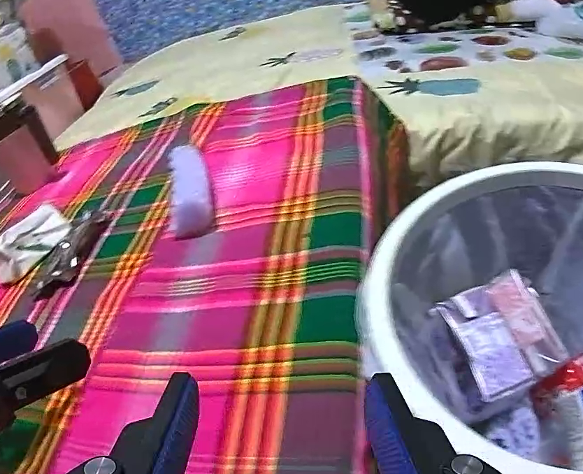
Operator: From the camera, how far is pixel column 61, row 80 in metres? Format: JSON
Robot: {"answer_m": 1.187}
Operator: Please tell me the depth of pixel column 438, row 52 as seen from the camera. Answer in metres. Format: JSON
Robot: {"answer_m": 0.785}
Operator: how about pixel column 240, row 284, is it farther than 0.6 m from the camera
Format: JSON
Robot: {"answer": false}
Operator: Camera distance of pixel column 361, row 302 in metres? Format: JSON
Robot: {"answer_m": 0.234}
Operator: In this picture, how far from the camera is pixel column 236, row 330 in metres? Format: JSON
Robot: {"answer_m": 0.241}
Operator: Camera-to-pixel column 342, row 233 range in metres? Format: JSON
Robot: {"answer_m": 0.284}
